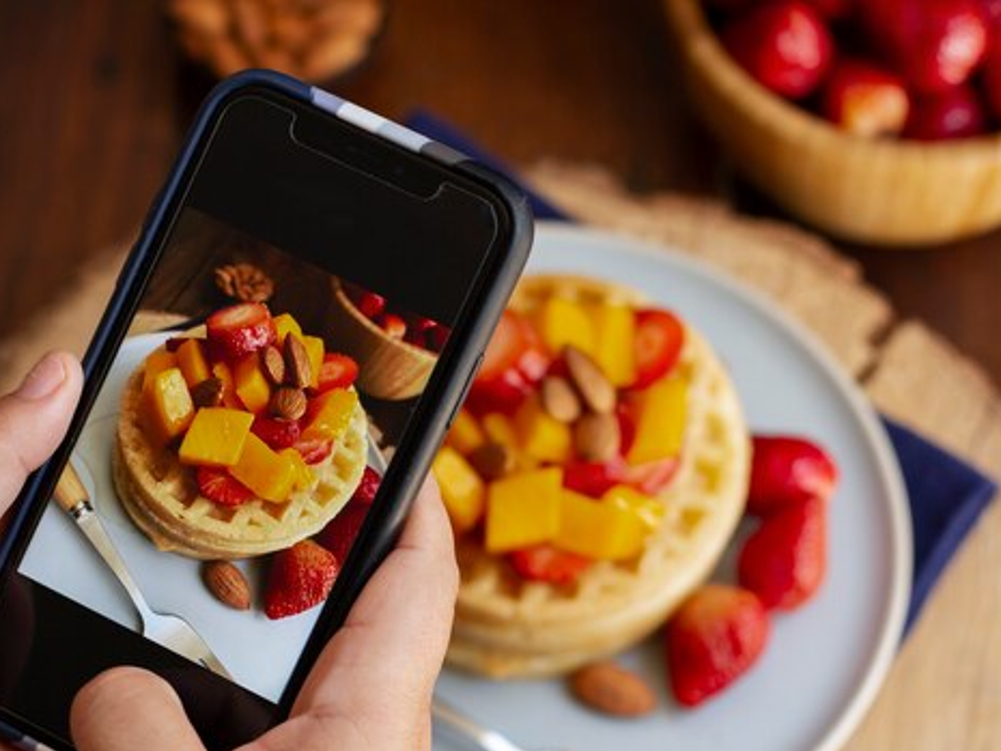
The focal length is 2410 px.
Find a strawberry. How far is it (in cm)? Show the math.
Location: (713, 642)
Endpoints: (674, 698), (745, 592)
Apparent size = sqrt((745 - 674)**2 + (698 - 592)**2) = 128 px
Physical size ~ 3.7 cm
Distance from the camera = focal length * physical size / apparent size = 2410 * 3.7 / 128 = 69.7 cm
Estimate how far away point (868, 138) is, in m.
0.77
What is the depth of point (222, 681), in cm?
58.3
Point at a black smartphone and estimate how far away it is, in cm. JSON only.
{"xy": [248, 414], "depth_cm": 57.9}
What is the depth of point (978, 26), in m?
0.79
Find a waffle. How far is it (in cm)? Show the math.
Location: (612, 586)
Endpoints: (504, 676), (720, 362)
Apparent size = sqrt((720 - 504)**2 + (676 - 362)**2) = 381 px
Physical size ~ 10.9 cm
Distance from the camera = focal length * physical size / apparent size = 2410 * 10.9 / 381 = 68.9 cm
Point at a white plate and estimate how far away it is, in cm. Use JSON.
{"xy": [795, 657], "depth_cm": 71.1}
